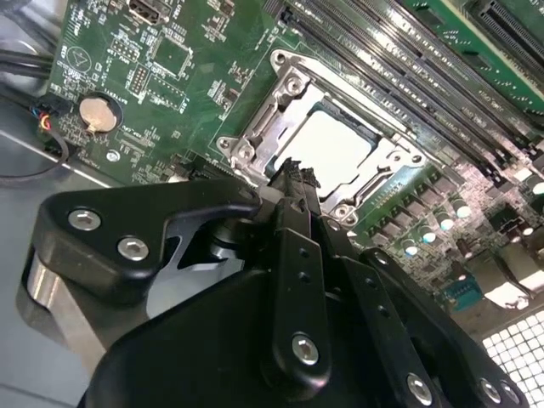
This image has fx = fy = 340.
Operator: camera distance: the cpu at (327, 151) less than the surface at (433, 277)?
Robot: yes
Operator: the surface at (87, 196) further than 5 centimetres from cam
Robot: yes
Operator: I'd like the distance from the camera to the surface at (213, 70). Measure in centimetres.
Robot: 16.9 centimetres
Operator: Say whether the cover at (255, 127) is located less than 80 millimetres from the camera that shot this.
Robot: no
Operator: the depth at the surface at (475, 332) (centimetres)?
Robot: 23.0 centimetres
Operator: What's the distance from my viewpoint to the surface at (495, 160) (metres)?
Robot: 0.180 metres
